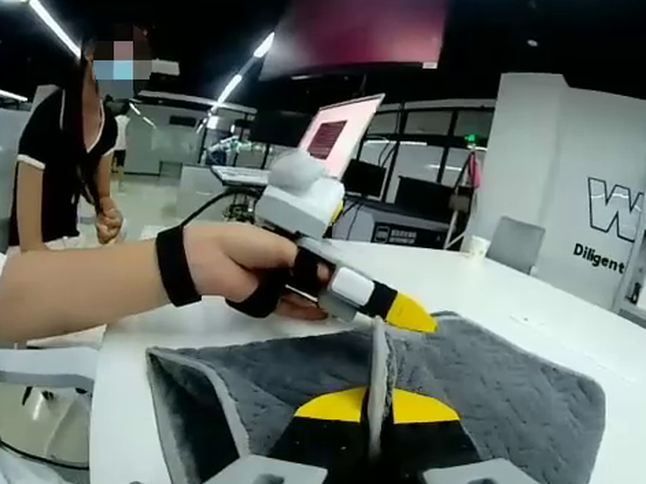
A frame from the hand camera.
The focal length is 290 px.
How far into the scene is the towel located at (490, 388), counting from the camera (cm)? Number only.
20.0
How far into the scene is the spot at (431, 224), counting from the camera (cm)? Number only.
261.2
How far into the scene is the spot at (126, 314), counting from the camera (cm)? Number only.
19.6
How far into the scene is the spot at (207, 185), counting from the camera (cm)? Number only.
369.2
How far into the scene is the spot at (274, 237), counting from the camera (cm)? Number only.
23.4
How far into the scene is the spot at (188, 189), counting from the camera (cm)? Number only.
362.8
